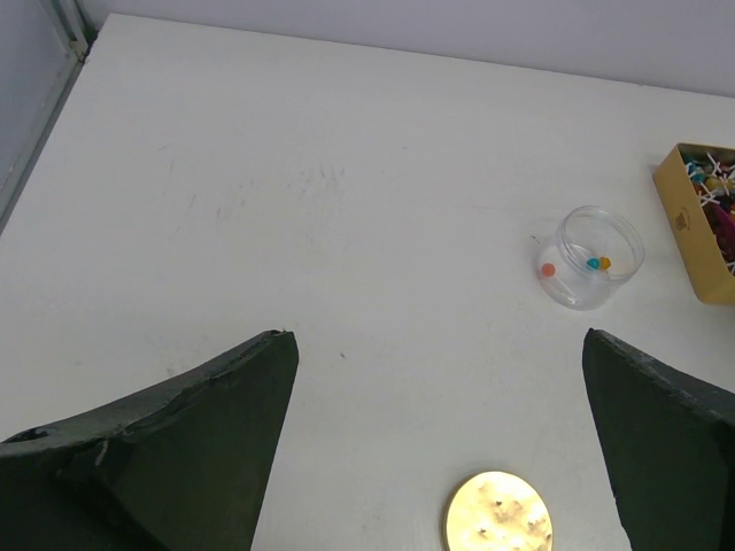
lateral move to align with the round gold lid - 4.3 cm to the right
forward distance from the gripper tips along the gripper's axis to the round gold lid - 2.0 cm
